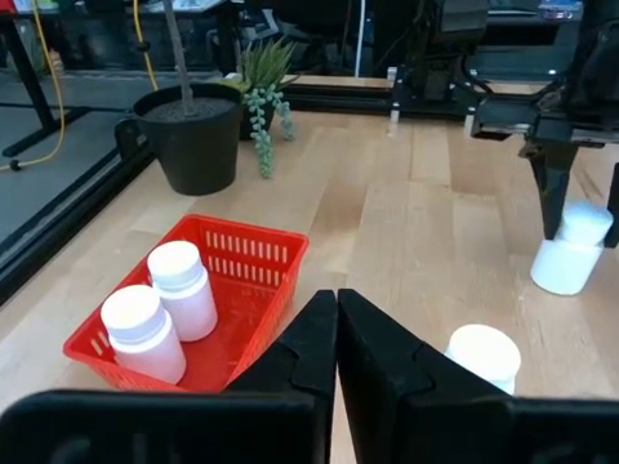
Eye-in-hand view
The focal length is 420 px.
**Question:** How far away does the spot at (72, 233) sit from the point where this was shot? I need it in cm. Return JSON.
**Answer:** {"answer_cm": 41.8}

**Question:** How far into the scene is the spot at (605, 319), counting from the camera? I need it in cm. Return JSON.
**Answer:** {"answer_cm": 33.6}

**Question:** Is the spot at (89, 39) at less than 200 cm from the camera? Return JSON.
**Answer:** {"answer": false}

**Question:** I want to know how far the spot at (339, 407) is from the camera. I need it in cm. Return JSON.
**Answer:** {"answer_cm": 27.4}

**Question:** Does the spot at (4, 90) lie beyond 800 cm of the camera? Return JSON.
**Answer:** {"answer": false}

